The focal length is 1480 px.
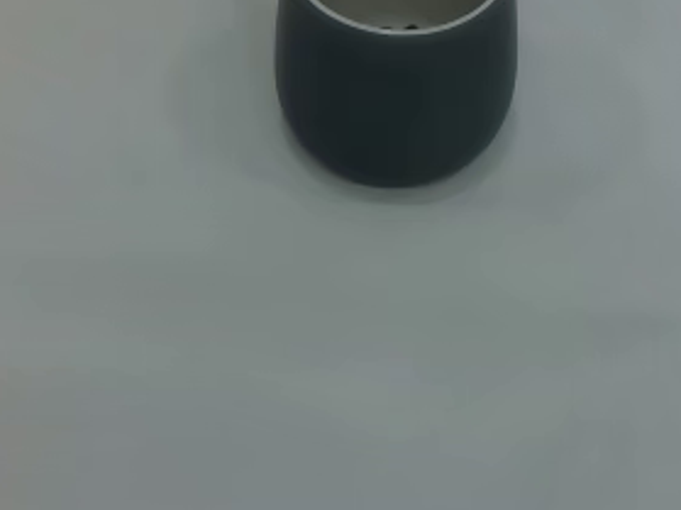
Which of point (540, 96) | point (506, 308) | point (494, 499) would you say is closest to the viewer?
point (494, 499)

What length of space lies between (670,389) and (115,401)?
202 mm

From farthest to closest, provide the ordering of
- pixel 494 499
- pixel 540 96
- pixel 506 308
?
pixel 540 96 > pixel 506 308 > pixel 494 499

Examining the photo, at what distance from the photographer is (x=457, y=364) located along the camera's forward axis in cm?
54.7

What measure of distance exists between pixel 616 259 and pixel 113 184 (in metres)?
0.20

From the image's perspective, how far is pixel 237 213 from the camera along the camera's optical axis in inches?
23.07

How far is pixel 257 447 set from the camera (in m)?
0.53

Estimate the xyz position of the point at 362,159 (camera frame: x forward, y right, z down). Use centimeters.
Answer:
(58.0, 0.9, -3.7)

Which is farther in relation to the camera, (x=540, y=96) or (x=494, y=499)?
(x=540, y=96)

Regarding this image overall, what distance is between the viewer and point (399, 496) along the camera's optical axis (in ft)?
1.70

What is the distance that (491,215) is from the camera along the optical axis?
58.4cm

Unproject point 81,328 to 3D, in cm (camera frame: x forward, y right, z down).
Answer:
(55.8, -9.7, 2.8)

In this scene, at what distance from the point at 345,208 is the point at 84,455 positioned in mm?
142

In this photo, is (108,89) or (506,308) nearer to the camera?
(506,308)

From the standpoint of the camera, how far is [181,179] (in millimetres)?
595

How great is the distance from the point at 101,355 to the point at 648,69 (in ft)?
0.84

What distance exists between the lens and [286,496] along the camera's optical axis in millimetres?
519

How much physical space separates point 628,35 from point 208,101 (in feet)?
0.59

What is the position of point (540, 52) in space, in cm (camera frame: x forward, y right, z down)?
(62.9, 8.4, -8.6)

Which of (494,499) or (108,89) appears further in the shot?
(108,89)

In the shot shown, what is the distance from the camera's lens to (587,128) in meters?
0.61

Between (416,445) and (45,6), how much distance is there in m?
0.26

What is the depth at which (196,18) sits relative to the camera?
642mm
